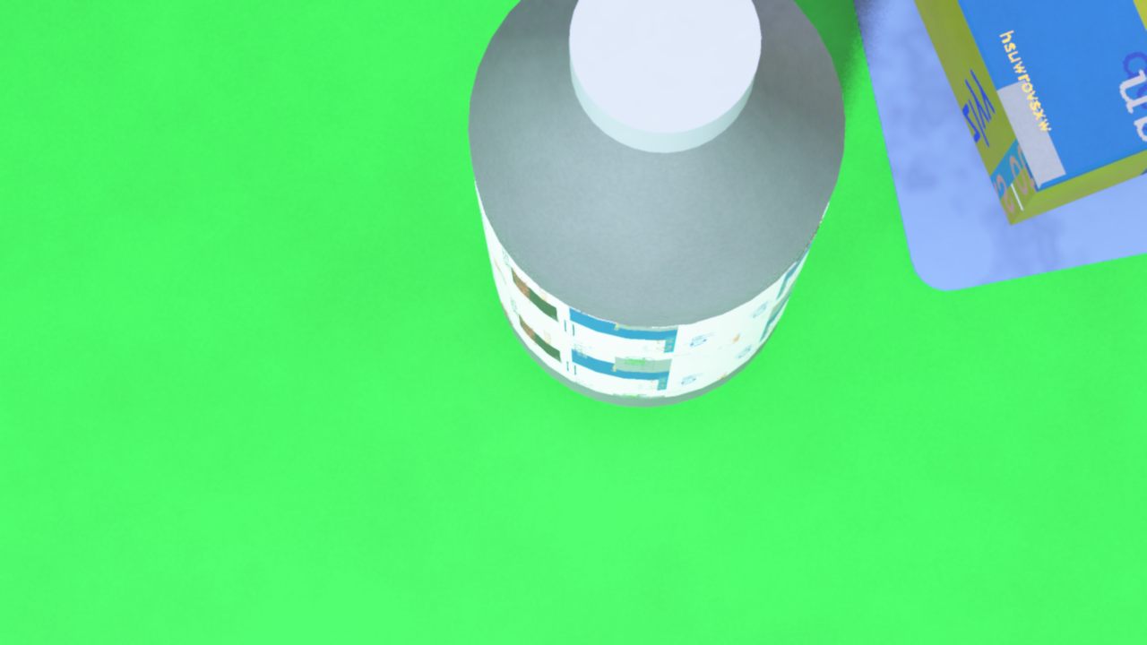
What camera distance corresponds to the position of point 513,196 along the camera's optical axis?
1.461 ft

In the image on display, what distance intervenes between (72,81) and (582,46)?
0.710 ft

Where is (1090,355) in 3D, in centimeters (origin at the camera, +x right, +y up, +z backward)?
(11.5, -0.7, -57.2)

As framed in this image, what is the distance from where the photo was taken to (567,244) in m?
0.44

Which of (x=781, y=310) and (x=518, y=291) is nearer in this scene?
(x=518, y=291)

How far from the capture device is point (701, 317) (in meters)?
0.46

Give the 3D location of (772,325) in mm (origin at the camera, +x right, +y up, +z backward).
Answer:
(42, -1, -543)

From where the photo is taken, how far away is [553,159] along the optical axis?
432mm

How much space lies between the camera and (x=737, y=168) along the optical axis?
1.403 feet

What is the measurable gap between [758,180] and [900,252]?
0.15 m

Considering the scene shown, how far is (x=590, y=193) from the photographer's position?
431 millimetres

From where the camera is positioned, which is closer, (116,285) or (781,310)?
(781,310)

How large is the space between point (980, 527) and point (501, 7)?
6.27 inches

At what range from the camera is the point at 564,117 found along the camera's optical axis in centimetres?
42.6

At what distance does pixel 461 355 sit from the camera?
22.57 inches

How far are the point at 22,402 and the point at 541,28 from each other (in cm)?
18.8

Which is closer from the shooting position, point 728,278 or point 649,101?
point 649,101
